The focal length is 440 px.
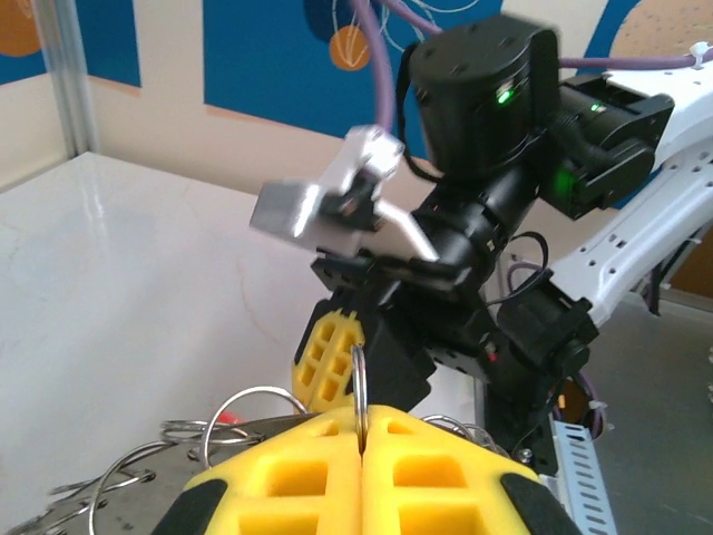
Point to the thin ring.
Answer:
(359, 379)

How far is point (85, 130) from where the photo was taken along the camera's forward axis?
30.62 inches

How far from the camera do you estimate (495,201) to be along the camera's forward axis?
0.24 m

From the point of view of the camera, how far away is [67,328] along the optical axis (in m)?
0.47

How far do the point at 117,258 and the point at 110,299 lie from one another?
8.1 centimetres

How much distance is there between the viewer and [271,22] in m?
0.63

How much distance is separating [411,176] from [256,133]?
268 mm

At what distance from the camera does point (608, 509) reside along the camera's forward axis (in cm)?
41.1

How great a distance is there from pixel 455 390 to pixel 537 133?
33.5 cm

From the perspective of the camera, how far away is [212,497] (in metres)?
0.06

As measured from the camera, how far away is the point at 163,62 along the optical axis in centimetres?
70.0

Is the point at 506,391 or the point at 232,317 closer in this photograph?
the point at 506,391

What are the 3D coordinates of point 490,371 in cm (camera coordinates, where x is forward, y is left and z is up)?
(22.4, -6.8, -5.4)

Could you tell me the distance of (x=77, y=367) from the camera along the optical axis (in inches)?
17.00

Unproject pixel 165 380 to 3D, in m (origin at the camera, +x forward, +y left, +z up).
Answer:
(0.438, 0.193, -0.114)

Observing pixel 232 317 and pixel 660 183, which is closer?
pixel 660 183

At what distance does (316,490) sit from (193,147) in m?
0.79

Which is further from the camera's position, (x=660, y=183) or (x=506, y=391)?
(x=506, y=391)
